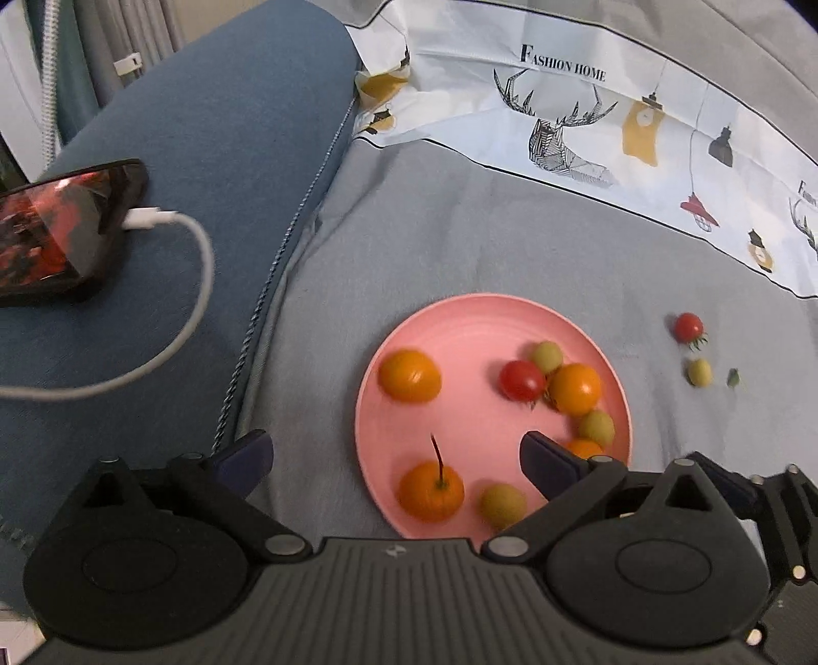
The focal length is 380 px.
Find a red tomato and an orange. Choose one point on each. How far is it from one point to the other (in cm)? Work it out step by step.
Red tomato: at (521, 377), depth ≈ 25.2 cm
Orange: at (407, 372), depth ≈ 24.2 cm
Offset in the image plane ≈ 7.9 cm
Depth offset = 25.2 − 24.2 = 1.0 cm
Distance = √(offset in the image plane² + depth offset²) = √(7.9² + 1.0²) = 8.0 cm
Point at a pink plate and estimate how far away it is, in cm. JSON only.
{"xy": [473, 333], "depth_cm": 28.2}
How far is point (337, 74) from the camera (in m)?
0.320
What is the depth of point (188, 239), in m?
0.162
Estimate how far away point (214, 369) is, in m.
0.200
